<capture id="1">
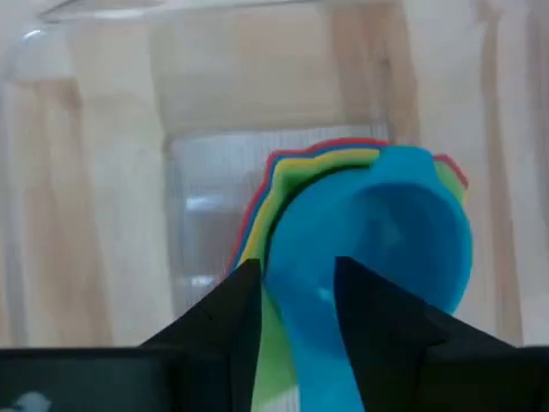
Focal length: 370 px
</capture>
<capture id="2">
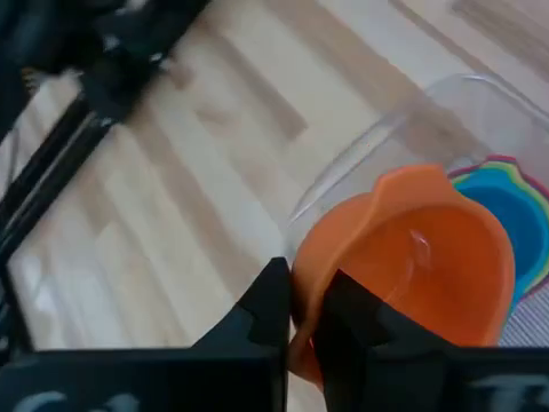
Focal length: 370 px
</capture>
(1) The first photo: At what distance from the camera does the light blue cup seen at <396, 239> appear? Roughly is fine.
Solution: Roughly 118 mm
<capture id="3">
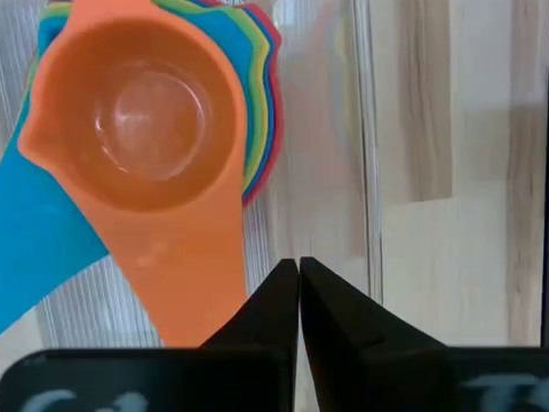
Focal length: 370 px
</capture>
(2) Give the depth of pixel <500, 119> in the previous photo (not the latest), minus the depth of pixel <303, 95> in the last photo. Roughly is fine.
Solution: 104 mm
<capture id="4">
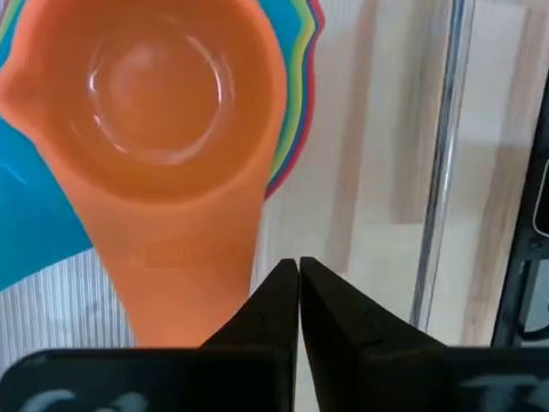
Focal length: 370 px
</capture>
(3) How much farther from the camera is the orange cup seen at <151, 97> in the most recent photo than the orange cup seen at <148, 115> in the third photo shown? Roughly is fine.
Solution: 32 mm
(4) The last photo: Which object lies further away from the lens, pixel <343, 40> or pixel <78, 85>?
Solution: Pixel <343, 40>
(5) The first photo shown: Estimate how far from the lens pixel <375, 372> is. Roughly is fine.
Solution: Roughly 77 mm
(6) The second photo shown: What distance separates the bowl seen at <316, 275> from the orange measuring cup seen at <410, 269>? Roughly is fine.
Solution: Roughly 59 mm
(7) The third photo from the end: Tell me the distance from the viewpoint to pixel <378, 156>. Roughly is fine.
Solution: Roughly 324 mm
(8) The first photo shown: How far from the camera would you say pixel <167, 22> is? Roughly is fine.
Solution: Roughly 187 mm
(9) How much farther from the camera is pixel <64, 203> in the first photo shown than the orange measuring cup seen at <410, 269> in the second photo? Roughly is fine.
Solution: 59 mm
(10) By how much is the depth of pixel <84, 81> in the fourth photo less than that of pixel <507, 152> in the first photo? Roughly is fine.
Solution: 62 mm
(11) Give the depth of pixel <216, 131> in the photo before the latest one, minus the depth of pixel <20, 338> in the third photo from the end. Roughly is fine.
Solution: -407 mm
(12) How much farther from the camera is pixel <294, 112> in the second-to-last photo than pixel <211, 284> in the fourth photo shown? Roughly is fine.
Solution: 48 mm
